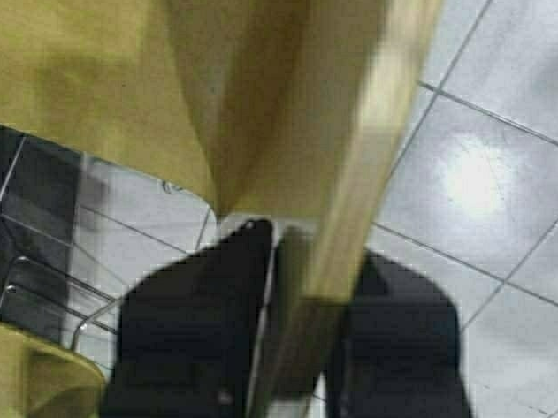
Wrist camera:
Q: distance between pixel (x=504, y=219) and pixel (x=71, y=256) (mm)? 909
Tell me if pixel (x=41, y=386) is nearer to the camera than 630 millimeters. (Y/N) N
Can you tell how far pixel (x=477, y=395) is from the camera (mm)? 1201
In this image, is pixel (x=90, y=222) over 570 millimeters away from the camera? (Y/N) Y
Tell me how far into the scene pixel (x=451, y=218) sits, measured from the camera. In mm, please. 974
